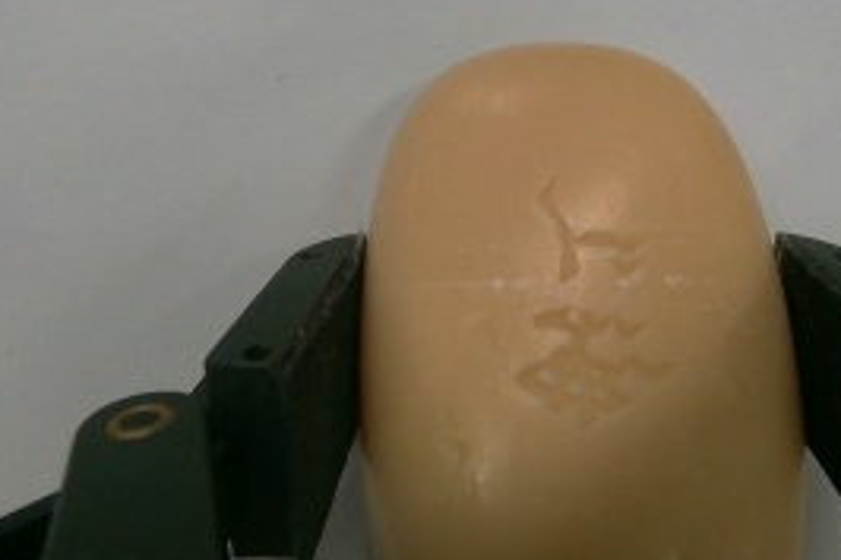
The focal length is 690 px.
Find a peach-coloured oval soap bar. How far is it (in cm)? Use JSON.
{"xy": [583, 435], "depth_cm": 7.0}
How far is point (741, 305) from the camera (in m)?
0.078
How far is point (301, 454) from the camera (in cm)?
6.9
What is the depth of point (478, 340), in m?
0.074
